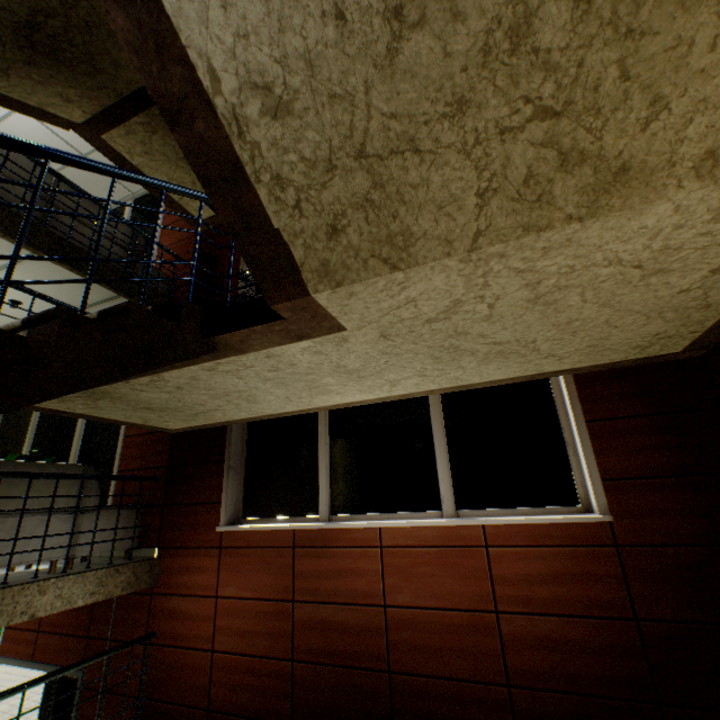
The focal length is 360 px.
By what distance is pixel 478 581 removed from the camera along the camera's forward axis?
318 cm

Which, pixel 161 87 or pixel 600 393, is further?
pixel 600 393

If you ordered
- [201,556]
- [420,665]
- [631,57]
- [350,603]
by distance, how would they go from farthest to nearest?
[201,556]
[350,603]
[420,665]
[631,57]

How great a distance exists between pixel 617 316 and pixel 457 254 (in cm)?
138

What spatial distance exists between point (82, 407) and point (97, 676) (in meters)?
3.43

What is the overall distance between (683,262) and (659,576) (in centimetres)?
246

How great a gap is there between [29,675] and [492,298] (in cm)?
1758

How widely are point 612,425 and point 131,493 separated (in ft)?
19.3

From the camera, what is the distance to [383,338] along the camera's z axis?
238 cm

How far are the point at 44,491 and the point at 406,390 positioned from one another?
3961mm

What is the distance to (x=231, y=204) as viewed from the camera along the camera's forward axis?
162cm

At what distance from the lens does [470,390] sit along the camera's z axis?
153 inches

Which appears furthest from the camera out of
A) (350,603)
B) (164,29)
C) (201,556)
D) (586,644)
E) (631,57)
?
(201,556)

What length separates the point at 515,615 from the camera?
3.00 metres

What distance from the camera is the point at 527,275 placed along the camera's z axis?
5.80 ft

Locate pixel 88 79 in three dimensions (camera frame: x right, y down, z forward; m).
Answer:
(-2.83, -2.93, 3.75)

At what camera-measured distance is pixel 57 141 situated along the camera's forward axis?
6.44 metres

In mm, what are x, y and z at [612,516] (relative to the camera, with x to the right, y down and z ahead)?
(2029, 1261, 2893)

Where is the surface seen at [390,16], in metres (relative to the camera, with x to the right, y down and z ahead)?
(0.10, -1.10, 1.15)

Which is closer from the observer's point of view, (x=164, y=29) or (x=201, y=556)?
(x=164, y=29)

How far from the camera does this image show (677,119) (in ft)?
3.92

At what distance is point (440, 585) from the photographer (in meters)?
3.28

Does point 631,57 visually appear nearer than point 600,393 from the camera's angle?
Yes
